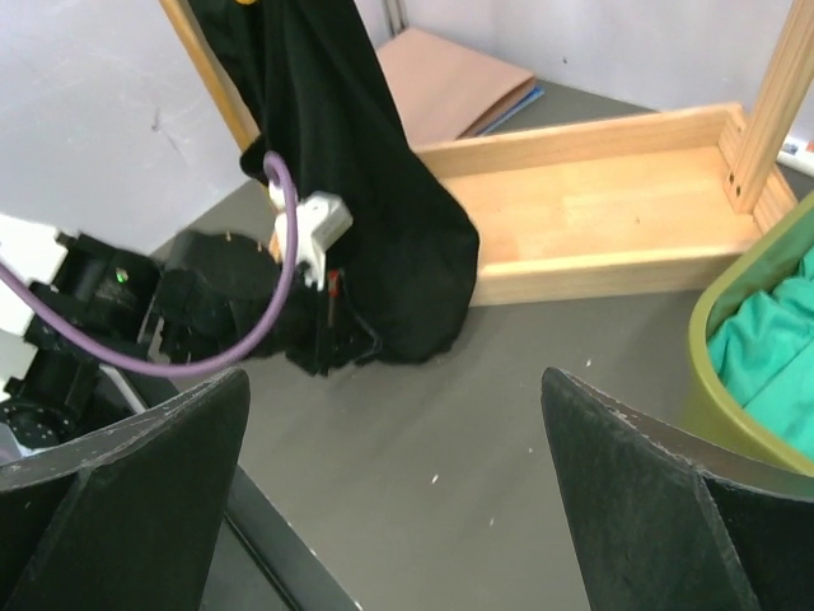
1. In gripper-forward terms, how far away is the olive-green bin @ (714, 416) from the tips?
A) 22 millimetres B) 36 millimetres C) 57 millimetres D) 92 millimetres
C
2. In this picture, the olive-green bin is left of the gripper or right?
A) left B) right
B
